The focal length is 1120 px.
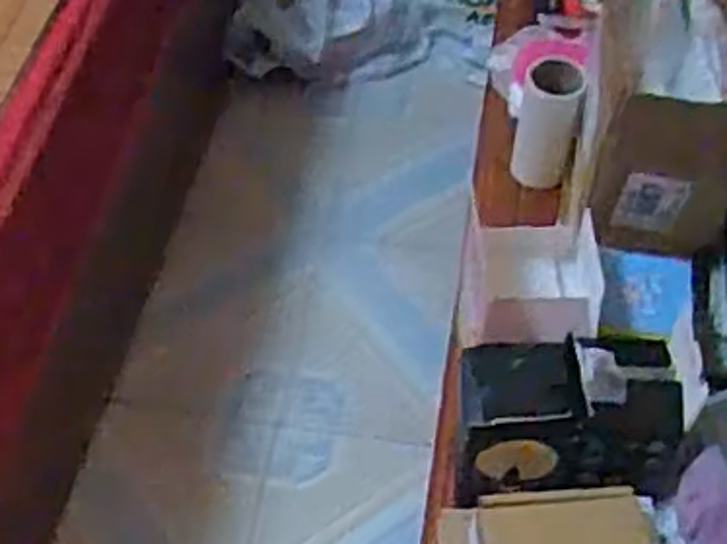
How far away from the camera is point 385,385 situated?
144.5cm

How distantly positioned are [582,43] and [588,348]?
409 mm

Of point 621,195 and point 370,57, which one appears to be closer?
point 621,195

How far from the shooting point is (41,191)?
1.361m

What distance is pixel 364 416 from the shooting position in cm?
141.5

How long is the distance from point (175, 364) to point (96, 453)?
155mm

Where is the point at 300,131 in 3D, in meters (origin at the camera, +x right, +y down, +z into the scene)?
(-0.101, -0.226, 1.787)

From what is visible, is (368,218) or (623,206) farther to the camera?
(368,218)

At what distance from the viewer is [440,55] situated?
1.816 meters

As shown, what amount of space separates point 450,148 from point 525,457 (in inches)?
40.96

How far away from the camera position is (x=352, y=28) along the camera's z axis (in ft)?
5.875

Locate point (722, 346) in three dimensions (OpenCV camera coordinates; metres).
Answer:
(0.235, 0.049, 0.736)

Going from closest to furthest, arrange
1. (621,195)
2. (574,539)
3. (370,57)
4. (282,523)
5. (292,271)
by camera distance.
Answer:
(574,539) < (621,195) < (282,523) < (292,271) < (370,57)

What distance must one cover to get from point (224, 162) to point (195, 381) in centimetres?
45.1

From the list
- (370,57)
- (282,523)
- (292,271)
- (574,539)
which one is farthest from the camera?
(370,57)

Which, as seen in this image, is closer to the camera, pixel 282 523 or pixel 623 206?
pixel 623 206

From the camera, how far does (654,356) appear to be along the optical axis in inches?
25.81

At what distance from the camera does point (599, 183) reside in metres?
0.712

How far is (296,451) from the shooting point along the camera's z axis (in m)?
1.389

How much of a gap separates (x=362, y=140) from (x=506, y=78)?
0.796m

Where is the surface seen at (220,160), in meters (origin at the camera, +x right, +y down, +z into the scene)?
(-0.226, -0.177, 1.773)

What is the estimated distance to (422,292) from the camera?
1.530 metres

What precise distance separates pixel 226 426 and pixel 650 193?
0.826 metres
